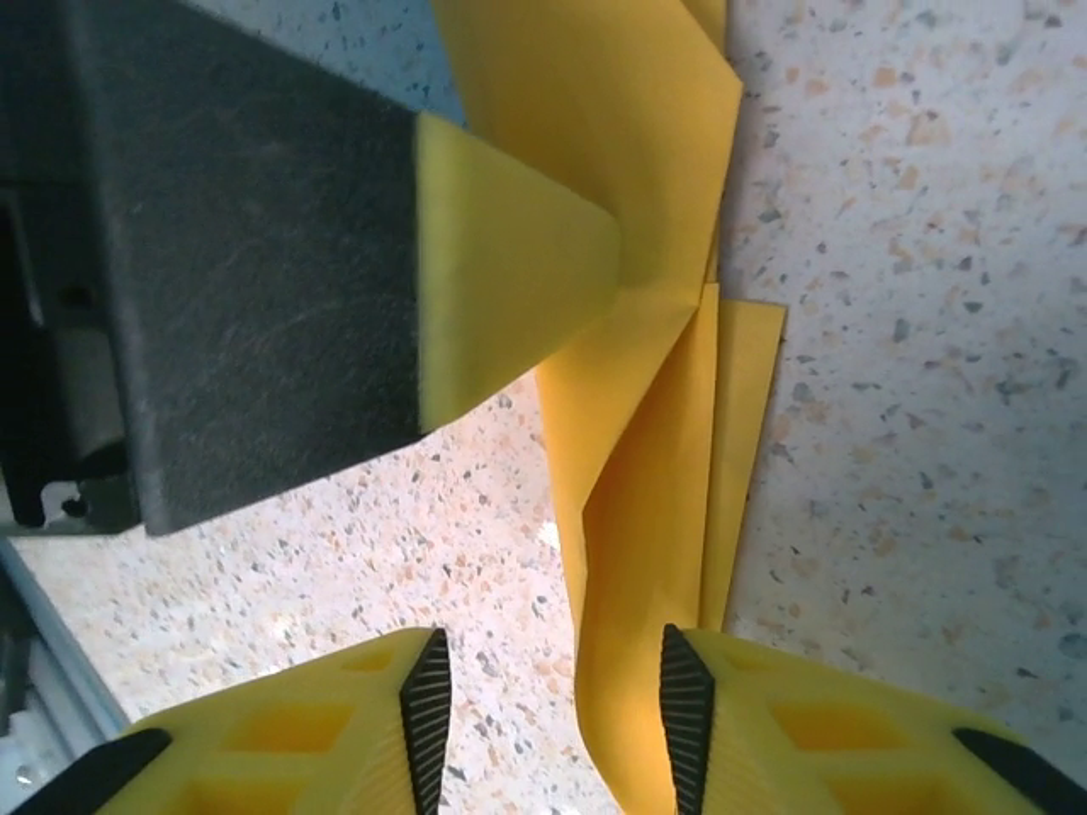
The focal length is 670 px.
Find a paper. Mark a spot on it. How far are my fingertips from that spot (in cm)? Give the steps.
Where the fingertips would meet: pixel (556, 661), depth ≈ 9.3 cm
Paper: pixel (613, 97), depth ≈ 11.3 cm
Forward = object depth − fingertip depth = 11.3 − 9.3 = 2.0 cm
Right of the fingertips ≈ 1.0 cm
Down from the fingertips ≈ -8.9 cm
Distance = √(forward² + right² + down²) = √(2.0² + 1.0² + (-8.9)²) = 9.2 cm
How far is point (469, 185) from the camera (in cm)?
7.3
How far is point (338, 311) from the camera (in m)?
0.073
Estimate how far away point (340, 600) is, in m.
0.171
